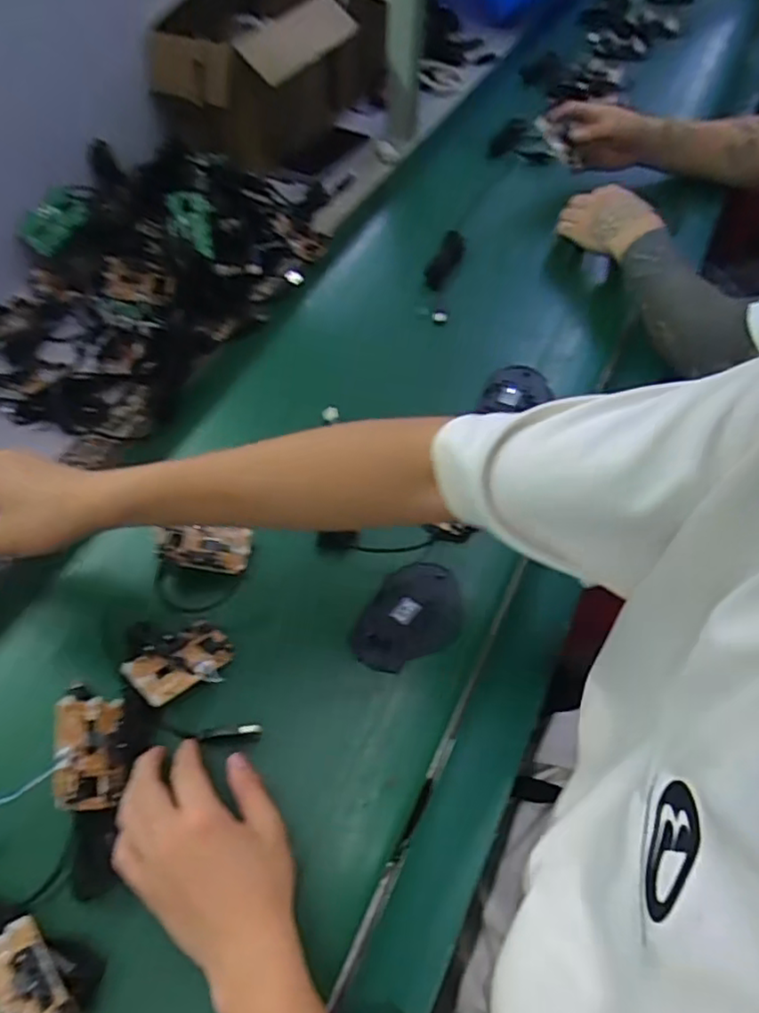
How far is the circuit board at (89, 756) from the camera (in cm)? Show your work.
Edges: (84, 686), (83, 812)
True size ≈ 9.1 cm
Apparent size = √((84 - 83)² + (812 - 686)²) = 126 px
Focal length ≈ 630 px
Distance = focal length · true size / apparent size = 630 · 9.1 / 126 = 45.5 cm
